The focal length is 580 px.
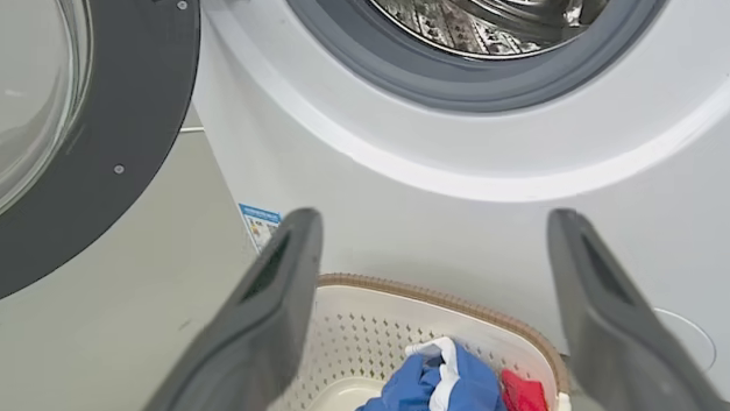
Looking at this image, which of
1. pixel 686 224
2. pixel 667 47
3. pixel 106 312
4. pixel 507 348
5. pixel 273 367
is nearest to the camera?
pixel 273 367

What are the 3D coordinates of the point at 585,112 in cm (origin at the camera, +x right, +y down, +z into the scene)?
(17.0, -7.2, 43.2)

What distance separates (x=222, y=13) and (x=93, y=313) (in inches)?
20.22

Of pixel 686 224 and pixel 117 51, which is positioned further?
pixel 117 51

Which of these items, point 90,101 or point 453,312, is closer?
point 90,101

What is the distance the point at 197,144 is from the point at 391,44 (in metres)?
0.724

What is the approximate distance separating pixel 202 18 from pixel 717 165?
46.1cm

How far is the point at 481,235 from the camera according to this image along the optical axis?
54.8 cm

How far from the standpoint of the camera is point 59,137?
47.7 centimetres

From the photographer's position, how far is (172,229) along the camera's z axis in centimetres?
96.6

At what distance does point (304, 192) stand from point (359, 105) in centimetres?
13.9

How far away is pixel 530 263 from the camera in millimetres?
539

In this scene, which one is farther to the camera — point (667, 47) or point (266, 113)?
point (266, 113)

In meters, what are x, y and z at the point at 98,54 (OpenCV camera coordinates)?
(-0.207, -0.118, 0.467)

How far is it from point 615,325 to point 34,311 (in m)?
0.967

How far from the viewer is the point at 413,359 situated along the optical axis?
1.852ft

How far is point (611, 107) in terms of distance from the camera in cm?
41.8

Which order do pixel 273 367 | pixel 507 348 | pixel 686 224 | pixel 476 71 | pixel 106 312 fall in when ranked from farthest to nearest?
pixel 106 312, pixel 507 348, pixel 476 71, pixel 686 224, pixel 273 367

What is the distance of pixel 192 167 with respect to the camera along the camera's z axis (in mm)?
1108

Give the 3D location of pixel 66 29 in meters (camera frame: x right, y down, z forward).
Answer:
(-0.222, -0.131, 0.447)

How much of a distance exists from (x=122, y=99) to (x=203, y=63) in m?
0.120

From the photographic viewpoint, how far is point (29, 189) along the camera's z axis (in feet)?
1.578

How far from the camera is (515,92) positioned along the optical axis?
0.448 m
